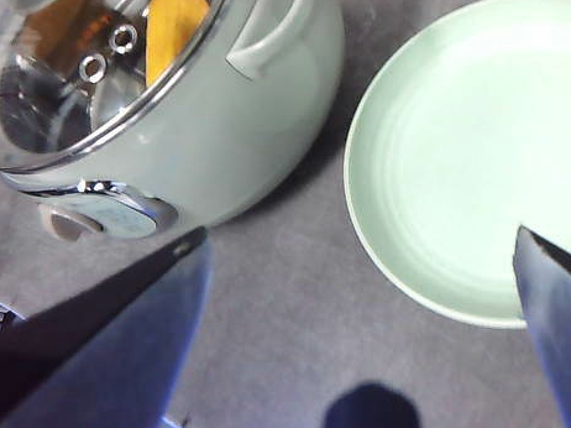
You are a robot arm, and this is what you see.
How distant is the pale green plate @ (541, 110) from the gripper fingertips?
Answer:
9.0 in
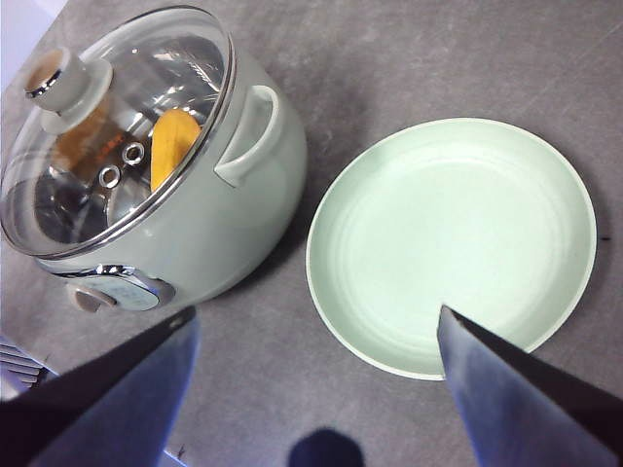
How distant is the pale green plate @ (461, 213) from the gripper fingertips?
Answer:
9.0 in
